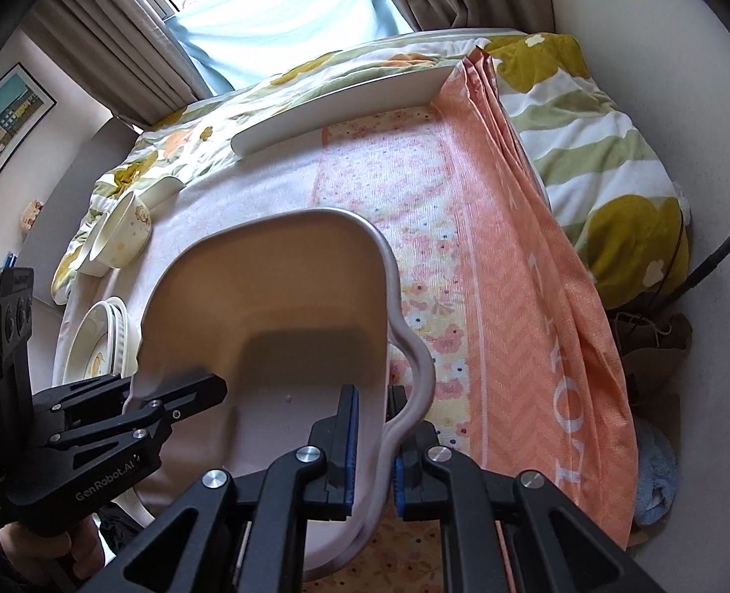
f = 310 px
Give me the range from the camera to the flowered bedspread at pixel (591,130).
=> 0.345 m.
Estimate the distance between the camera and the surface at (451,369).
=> 0.136 m.
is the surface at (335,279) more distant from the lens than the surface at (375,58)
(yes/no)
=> No.
